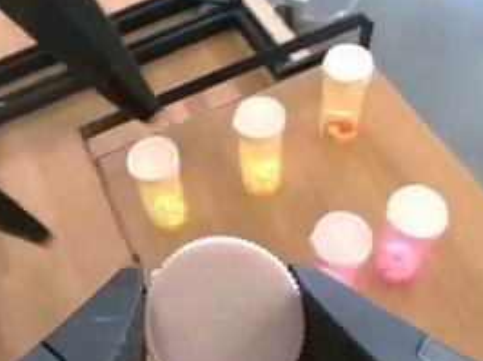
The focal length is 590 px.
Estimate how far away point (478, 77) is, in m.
1.57
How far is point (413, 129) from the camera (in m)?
0.36
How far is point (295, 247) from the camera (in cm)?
33.2
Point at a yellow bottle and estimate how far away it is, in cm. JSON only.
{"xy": [349, 64], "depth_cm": 32.0}
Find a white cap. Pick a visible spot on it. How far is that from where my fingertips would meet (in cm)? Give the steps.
Where the fingertips would meet: pixel (223, 288), depth ≈ 10.9 cm
White cap: pixel (418, 213), depth ≈ 26.7 cm
Forward = object depth − fingertip depth = 26.7 − 10.9 = 15.8 cm
Right of the fingertips ≈ 10.4 cm
Down from the fingertips ≈ -0.7 cm
Distance = √(forward² + right² + down²) = √(15.8² + 10.4² + (-0.7)²) = 18.9 cm
